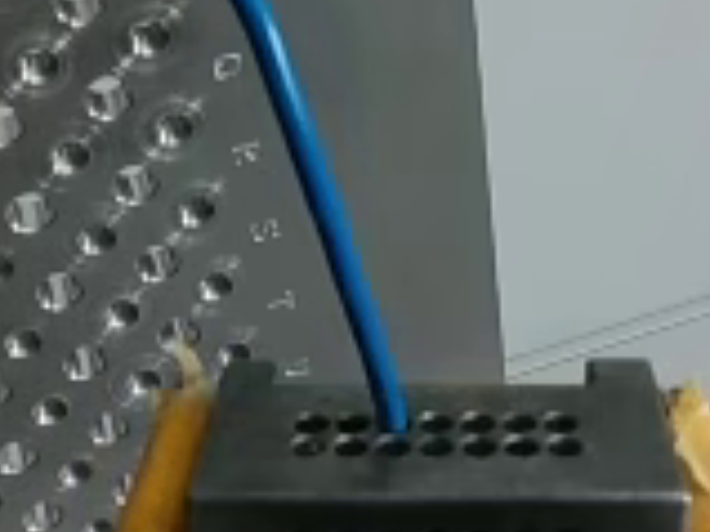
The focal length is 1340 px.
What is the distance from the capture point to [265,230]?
27.7cm

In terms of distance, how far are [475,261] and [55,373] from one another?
3.68 inches

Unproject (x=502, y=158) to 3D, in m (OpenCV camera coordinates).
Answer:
(0.128, -0.093, 1.160)

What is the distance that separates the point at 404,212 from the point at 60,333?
0.247ft

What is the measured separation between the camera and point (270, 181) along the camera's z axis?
0.27 meters

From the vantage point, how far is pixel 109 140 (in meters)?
0.25

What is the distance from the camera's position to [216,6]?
0.801 ft

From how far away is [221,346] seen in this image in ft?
0.96

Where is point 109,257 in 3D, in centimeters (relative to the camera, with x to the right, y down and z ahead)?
(-4.9, -0.2, 27.0)

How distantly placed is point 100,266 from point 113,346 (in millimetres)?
21

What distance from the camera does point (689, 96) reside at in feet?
3.85

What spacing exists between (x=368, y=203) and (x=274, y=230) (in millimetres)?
20

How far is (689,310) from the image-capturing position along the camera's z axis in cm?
131.8

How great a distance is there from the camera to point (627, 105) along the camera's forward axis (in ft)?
3.80

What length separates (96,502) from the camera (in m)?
0.31

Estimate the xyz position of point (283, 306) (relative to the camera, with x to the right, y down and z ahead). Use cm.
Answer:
(-1.5, 0.9, 29.1)

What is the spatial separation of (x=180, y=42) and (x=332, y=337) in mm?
83
